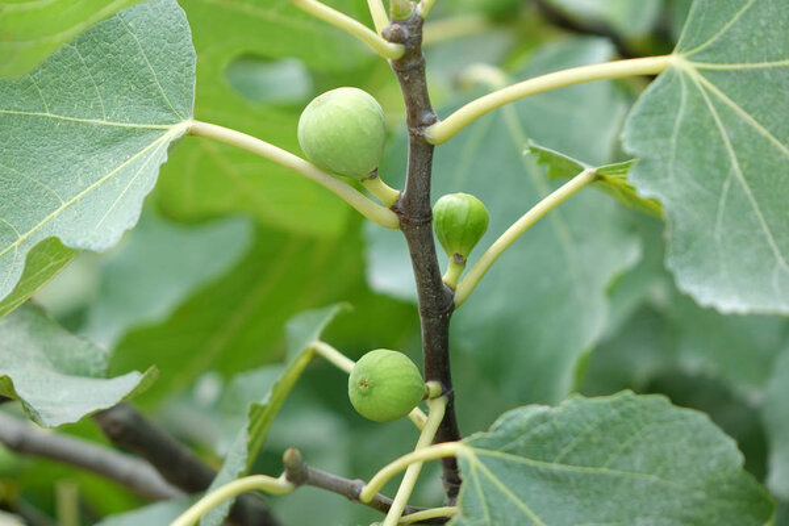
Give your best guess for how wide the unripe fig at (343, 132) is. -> Approx. 2.8 cm
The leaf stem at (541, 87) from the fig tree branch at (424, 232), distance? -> Approx. 5.8 cm
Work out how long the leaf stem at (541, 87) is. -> Approx. 7.8 cm
